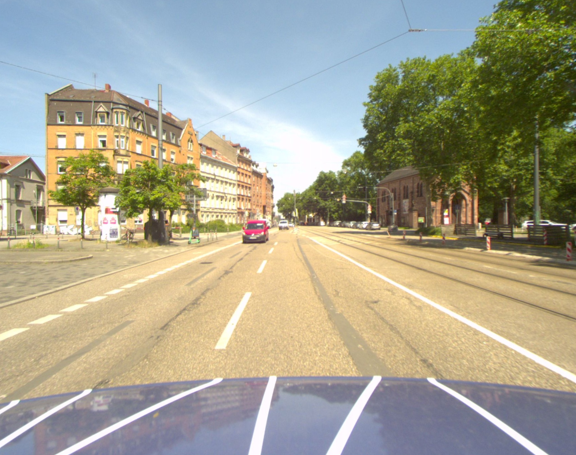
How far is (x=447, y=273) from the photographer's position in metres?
9.81

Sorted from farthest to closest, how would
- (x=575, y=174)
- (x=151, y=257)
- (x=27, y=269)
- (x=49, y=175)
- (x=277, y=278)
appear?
(x=575, y=174)
(x=49, y=175)
(x=151, y=257)
(x=27, y=269)
(x=277, y=278)

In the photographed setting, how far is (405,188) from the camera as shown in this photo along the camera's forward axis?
194ft

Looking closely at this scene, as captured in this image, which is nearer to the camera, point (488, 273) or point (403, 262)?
point (488, 273)

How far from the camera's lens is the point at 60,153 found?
40.0 m

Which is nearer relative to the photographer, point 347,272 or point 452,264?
point 347,272

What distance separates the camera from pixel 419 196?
5408 cm

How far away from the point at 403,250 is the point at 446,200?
39.9 metres

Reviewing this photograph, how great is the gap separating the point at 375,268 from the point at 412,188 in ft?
164

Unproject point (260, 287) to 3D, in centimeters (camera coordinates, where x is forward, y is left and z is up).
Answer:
(811, 76, -158)

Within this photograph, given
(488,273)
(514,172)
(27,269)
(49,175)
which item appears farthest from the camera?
(514,172)

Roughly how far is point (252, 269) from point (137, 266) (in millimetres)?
5209

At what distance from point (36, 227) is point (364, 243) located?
4306cm

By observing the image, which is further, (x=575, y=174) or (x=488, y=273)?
(x=575, y=174)

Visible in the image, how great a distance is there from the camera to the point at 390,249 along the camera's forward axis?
57.7 feet

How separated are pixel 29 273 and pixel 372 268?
12130mm

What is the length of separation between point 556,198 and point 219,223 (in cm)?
6452

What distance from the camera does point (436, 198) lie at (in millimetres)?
42361

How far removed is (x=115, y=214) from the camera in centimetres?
2203

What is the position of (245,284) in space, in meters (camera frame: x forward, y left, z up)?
(8.26, 1.17, -1.54)

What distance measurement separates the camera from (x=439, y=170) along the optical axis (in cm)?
3160

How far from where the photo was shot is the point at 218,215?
216 feet

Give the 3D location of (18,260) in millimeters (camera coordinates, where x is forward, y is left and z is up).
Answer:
(12937, 11791, -1453)
